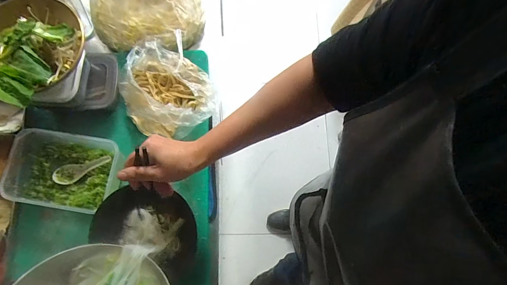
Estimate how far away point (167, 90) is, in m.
0.569
